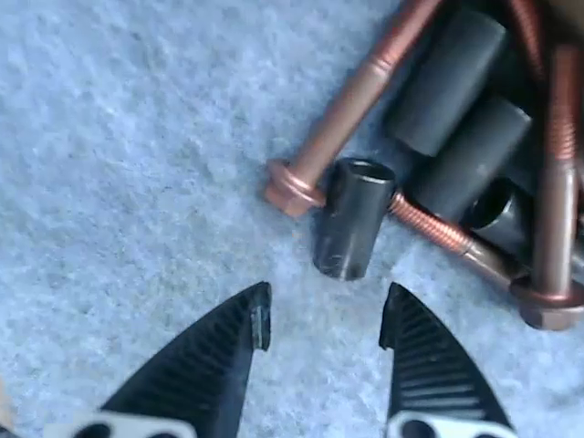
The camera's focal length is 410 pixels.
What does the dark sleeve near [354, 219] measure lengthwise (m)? Around 0.037 metres
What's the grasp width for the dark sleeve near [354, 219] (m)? Around 0.018 metres
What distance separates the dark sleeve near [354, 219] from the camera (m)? Around 0.120 metres
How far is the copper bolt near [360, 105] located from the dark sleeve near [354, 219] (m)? Around 0.032 metres
